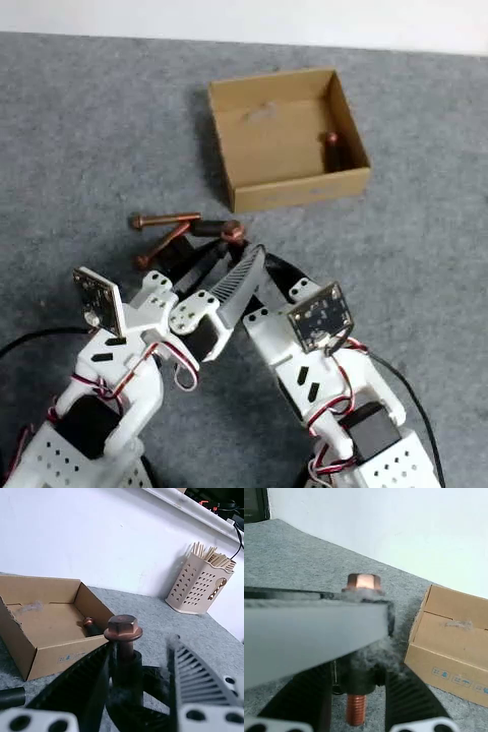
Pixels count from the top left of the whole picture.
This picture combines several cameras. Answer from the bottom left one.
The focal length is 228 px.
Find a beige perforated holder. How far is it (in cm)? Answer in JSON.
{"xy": [198, 587], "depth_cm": 64.9}
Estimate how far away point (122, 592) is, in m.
0.604
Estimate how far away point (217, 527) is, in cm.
61.7
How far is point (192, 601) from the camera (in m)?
0.675
